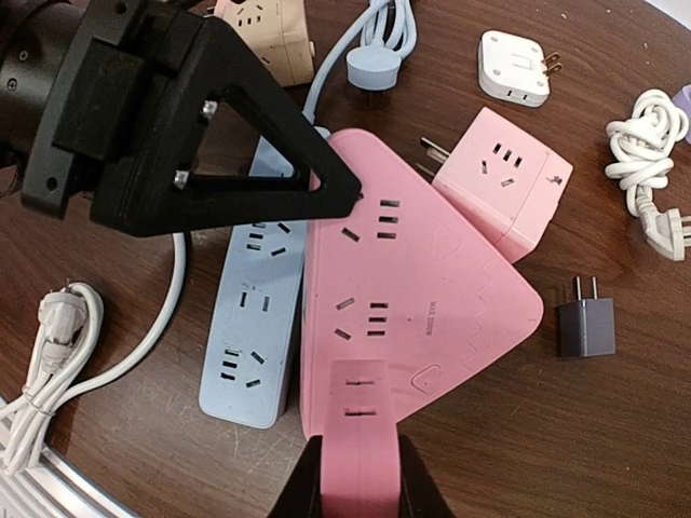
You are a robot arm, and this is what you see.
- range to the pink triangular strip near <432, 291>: 15.2 centimetres
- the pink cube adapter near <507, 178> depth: 16.4 centimetres
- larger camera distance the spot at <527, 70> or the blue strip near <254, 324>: the spot at <527, 70>
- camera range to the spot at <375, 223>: 14.1 centimetres
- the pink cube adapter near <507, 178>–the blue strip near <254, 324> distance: 14.6 centimetres
